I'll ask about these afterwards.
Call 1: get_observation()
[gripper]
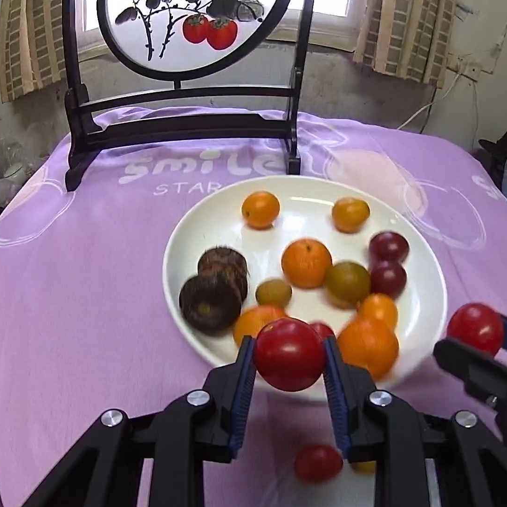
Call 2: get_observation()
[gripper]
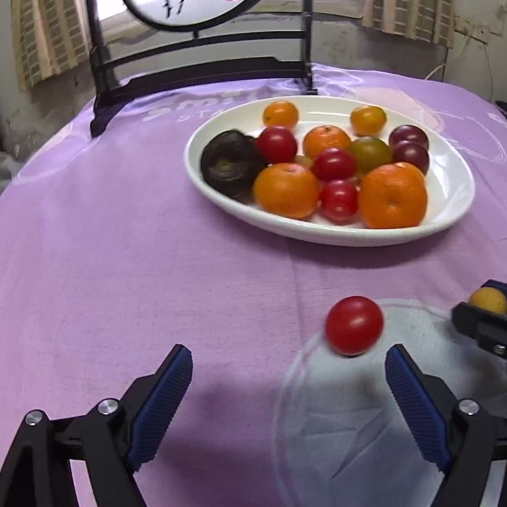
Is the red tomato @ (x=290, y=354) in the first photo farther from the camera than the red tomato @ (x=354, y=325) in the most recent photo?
no
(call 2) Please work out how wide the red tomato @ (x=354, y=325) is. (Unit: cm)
around 3.1cm
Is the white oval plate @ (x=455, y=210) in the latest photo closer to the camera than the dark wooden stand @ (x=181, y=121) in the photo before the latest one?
yes
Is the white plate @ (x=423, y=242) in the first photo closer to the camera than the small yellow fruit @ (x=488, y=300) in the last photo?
no
